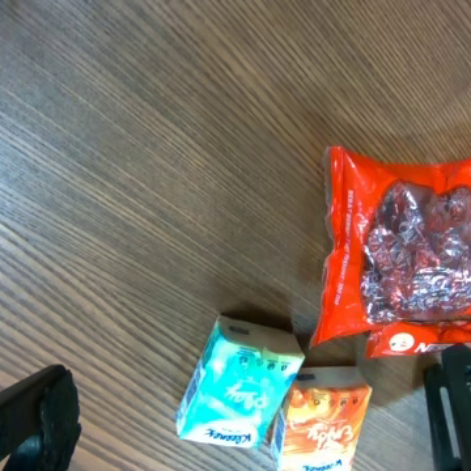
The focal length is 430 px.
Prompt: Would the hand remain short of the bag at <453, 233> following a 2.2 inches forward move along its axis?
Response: Yes

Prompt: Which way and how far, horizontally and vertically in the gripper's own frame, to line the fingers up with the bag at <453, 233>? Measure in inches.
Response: 3.4 inches to the right; 0.9 inches down

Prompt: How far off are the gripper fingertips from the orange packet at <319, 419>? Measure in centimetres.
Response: 18.4 centimetres

